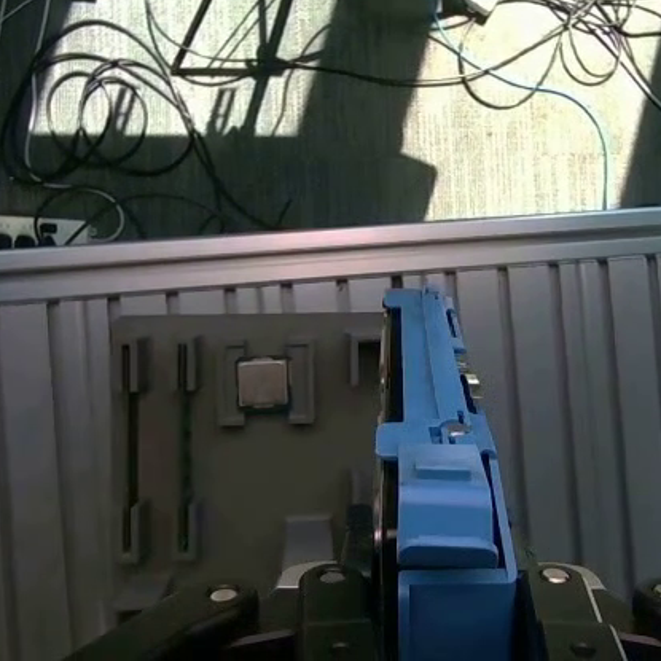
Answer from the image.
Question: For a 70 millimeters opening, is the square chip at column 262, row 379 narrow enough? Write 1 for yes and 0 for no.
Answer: 1

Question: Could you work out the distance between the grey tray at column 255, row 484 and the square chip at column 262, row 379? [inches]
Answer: 2.9 inches

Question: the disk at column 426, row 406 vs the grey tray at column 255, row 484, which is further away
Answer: The grey tray

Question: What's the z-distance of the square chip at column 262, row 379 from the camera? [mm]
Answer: 427 millimeters

